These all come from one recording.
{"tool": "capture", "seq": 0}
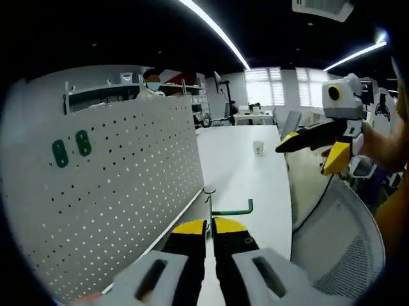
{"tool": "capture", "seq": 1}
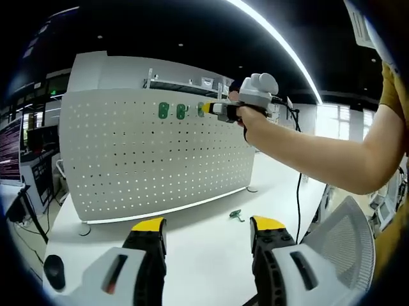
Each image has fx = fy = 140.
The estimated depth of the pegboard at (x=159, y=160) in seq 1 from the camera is 36 centimetres.
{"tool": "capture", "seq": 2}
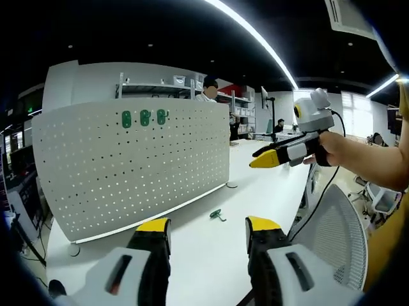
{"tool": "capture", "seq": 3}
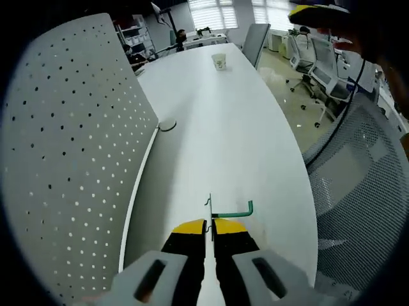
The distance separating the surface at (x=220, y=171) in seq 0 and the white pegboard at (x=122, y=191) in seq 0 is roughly 52 centimetres.
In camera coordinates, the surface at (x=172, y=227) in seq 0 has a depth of 37 centimetres.
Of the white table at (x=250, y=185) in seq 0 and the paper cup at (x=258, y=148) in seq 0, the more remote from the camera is the paper cup.
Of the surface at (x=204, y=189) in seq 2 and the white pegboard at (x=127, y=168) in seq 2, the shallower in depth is the white pegboard at (x=127, y=168) in seq 2.
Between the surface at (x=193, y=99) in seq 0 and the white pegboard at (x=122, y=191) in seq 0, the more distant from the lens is the surface at (x=193, y=99) in seq 0.
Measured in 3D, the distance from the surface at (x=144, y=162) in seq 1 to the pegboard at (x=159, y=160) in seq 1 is 4 centimetres.
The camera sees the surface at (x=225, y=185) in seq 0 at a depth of 56 centimetres.
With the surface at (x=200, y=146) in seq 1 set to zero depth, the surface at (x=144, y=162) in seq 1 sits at -9 centimetres.
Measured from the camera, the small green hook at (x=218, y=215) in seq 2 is 40 centimetres away.
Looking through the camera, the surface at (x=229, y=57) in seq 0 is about 363 centimetres away.
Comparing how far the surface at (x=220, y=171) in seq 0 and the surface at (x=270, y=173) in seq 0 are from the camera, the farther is the surface at (x=220, y=171) in seq 0.
